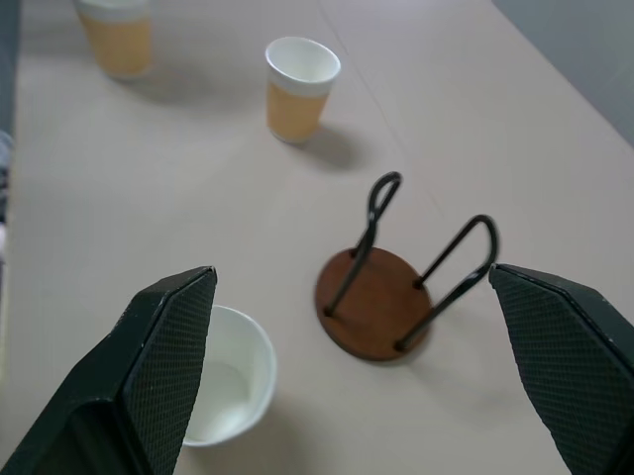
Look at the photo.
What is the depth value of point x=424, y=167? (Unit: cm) I'd say 46.0 centimetres.
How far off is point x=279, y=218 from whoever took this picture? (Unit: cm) 37.1 centimetres.
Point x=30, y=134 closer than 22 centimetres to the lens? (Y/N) N
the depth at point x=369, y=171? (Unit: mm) 434 millimetres, roughly.
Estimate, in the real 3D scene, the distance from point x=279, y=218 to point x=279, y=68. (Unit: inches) Roughly 6.2 inches in a straight line.
